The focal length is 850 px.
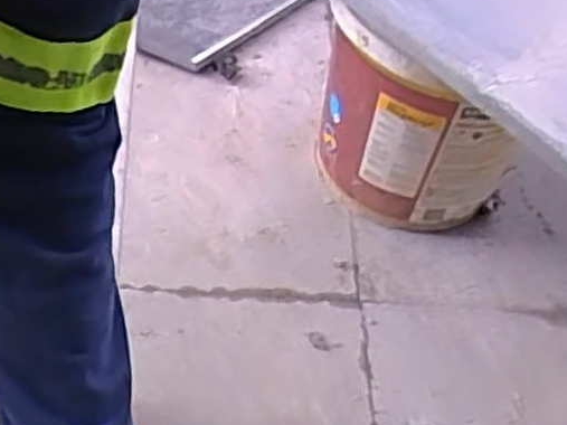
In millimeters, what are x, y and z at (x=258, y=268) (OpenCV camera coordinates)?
(-34, 75, 1110)

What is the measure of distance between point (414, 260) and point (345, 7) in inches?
13.77

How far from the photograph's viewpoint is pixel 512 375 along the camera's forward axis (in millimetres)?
1062

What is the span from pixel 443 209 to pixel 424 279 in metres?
0.096

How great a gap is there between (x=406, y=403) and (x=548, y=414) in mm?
173

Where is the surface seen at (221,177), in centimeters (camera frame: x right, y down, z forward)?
(-8.9, -5.0, 120.5)

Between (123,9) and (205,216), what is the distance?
0.803 meters

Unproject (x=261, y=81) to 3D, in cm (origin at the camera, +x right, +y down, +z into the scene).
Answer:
(-3.8, -20.8, 135.7)

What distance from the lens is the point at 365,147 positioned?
109.2 cm

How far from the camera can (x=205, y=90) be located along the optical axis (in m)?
1.315

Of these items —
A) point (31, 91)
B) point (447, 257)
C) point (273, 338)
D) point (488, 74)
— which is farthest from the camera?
point (447, 257)

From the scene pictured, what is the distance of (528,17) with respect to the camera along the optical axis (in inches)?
37.49

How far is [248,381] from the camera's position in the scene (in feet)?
3.285

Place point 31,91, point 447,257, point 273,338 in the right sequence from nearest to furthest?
point 31,91, point 273,338, point 447,257

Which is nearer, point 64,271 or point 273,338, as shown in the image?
point 64,271

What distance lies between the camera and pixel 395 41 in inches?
36.19

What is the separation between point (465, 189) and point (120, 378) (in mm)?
772

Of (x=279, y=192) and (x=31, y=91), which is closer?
(x=31, y=91)

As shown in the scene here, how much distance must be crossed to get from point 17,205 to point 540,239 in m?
0.947

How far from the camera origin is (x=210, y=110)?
4.245 feet

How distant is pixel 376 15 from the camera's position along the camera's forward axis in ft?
3.061

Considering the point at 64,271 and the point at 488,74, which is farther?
the point at 488,74

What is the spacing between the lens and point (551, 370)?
1.081 metres
